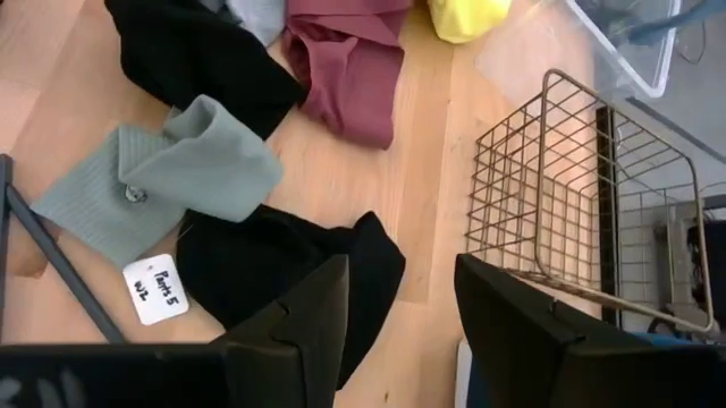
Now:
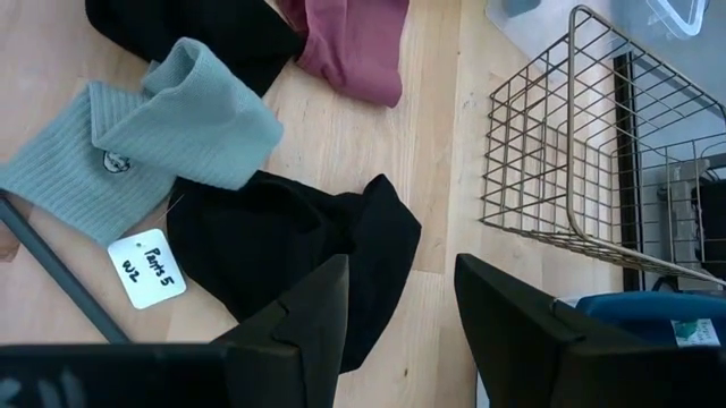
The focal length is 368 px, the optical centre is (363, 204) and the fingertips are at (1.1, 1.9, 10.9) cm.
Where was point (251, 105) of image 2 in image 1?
[257, 151]
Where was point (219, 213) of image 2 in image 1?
[223, 242]
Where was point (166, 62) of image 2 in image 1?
[186, 113]
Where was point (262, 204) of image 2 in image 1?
[261, 237]
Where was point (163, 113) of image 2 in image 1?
[183, 157]
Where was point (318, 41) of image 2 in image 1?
[319, 91]
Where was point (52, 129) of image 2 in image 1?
[85, 164]
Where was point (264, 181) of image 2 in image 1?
[265, 215]
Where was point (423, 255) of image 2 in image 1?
[407, 287]
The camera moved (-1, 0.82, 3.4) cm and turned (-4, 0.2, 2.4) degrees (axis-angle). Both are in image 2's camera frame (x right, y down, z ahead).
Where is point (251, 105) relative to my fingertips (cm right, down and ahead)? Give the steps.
Match in image 1: (257, 151)
Lens distortion: small
With the camera's turn undone = (257, 151) rotated by (4, -0.2, -2.4) degrees = (252, 129)
Disparity in y = 129 − 105 = 24 px
Pixels from centre = 129 − 204 = -75 px
Depth = (focal length × move down − pixels from centre × move ahead) / disparity = (368 × 0.82 − (-75) × 3.4) / 24 = (301.76 − (-255)) / 24 = 556.76 / 24 = 23.2 cm
Right of the camera = (x − centre x) × depth / focal length = (251 − 363) × 23.2 / 368 = -7.1 cm
Down from the camera = (y − centre y) × depth / focal length = (105 − 204) × 23.2 / 368 = -6.2 cm
From the fingertips = (right, down, depth) − fingertips = (-7.1, -6.2, 23.2) − (1.1, 1.9, 10.9) = (-8.2, -8.1, 12.3) cm
Is that point where the fingertips would close? no
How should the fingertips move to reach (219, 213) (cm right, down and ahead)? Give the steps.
Match in image 1: (223, 242)
Lens distortion: small
With the camera's turn undone = (223, 242) rotated by (4, -0.2, -2.4) degrees = (223, 222)
Disparity in y = 222 − 213 = 9 px, too small to triangulate
Depth ≈ 24.9 cm
Right of the camera = (x − centre x) × depth / focal length = (219 − 363) × 24.9 / 368 = -9.7 cm
Down from the camera = (y − centre y) × depth / focal length = (213 − 204) × 24.9 / 368 = 0.6 cm
From the fingertips = (right, down, depth) − fingertips = (-9.7, 0.6, 24.9) − (1.1, 1.9, 10.9) = (-10.8, -1.3, 14.0) cm
Is that point where the fingertips would close? no
